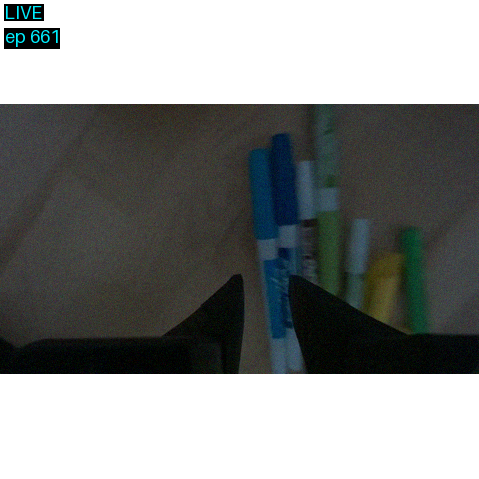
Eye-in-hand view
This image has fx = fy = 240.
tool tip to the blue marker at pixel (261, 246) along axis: 3.8 cm.
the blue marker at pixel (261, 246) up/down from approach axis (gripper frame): 0.3 cm up.
